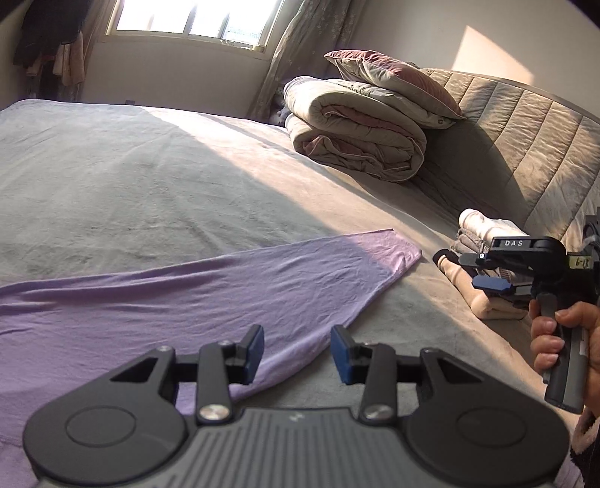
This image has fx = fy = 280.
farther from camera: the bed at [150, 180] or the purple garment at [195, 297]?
bed
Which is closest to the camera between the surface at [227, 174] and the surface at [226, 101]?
surface at [227, 174]
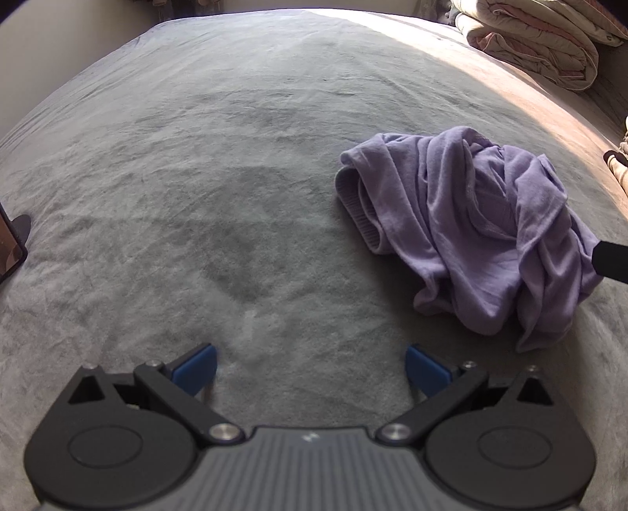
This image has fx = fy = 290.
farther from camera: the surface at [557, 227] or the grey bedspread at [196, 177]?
grey bedspread at [196, 177]
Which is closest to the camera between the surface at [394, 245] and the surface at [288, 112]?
surface at [394, 245]
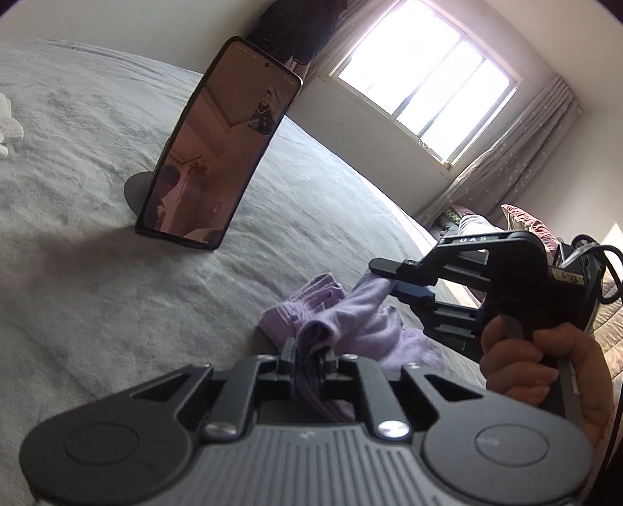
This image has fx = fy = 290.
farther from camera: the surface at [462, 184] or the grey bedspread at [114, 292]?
surface at [462, 184]
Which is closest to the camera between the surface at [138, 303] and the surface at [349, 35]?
surface at [138, 303]
